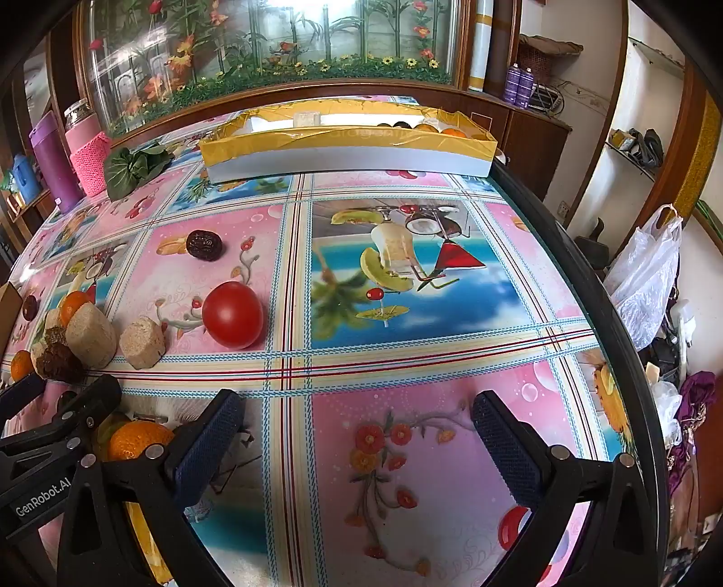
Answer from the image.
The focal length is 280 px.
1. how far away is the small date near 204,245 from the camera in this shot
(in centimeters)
I'd estimate 15.6 centimeters.
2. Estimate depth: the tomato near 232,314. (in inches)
Around 4.5 inches.
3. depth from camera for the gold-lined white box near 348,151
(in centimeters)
Depth: 21.8 centimeters.
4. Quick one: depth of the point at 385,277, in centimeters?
It's 15.7 centimeters away.
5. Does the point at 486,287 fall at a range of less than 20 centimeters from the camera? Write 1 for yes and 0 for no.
1
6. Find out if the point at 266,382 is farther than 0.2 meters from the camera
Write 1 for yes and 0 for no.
0
